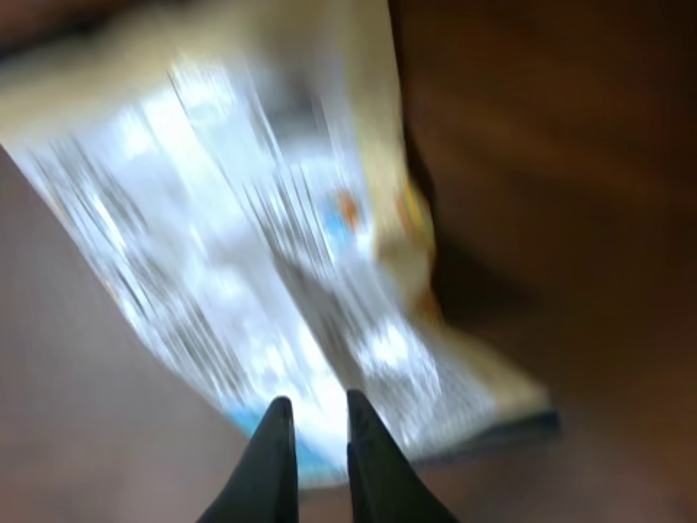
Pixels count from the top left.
Guess how far the surface at <211, 480> is from the lens.
25.0 cm

Depth to the surface at <173, 436>, please.
23.1 cm

what depth is the surface at <89, 99> at
15.0 cm

Please report the distance between the lens and the surface at <674, 234>.
23.6 cm

